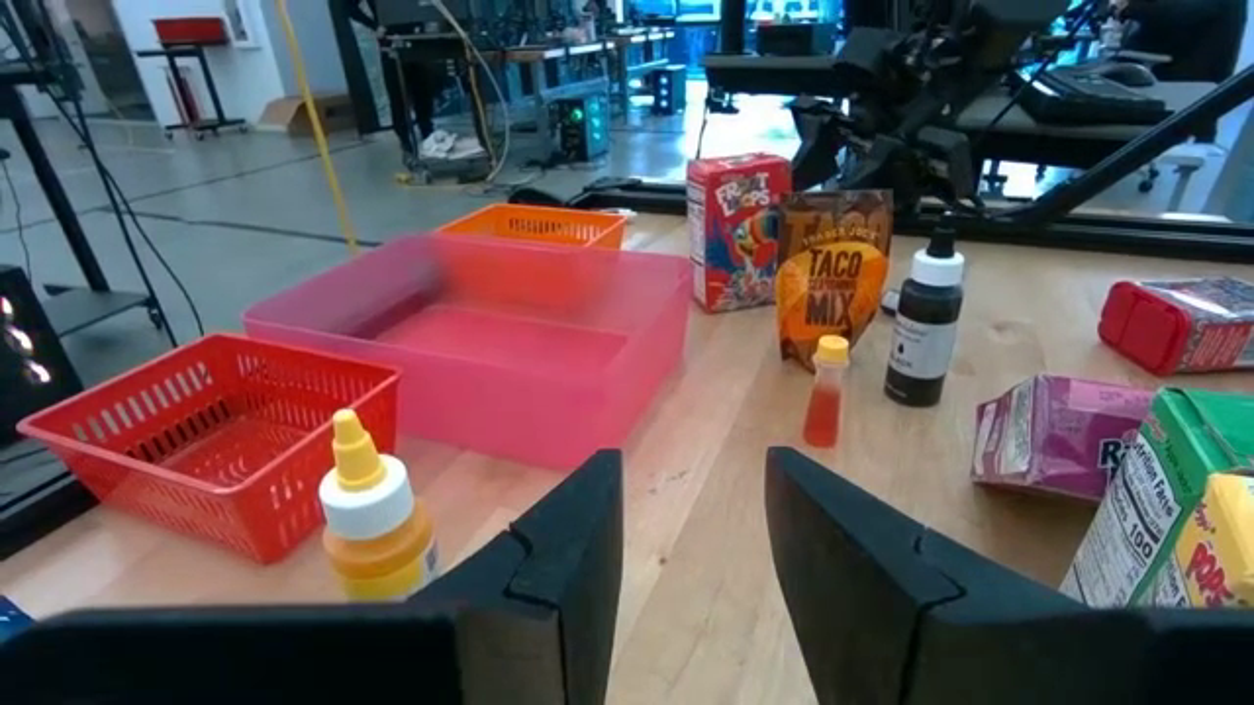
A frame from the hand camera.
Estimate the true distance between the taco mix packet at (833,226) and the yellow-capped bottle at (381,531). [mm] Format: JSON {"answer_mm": 326}
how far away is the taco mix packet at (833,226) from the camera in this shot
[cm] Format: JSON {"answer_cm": 40.7}
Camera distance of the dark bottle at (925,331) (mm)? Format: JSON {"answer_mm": 376}
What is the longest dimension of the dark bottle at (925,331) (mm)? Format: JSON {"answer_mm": 108}
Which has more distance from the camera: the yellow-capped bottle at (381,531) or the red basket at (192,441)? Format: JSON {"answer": "red basket"}
